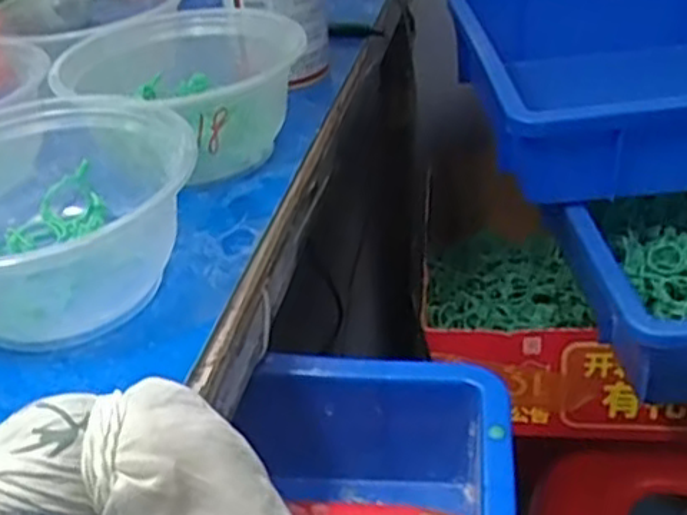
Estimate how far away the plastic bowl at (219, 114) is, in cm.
47.2
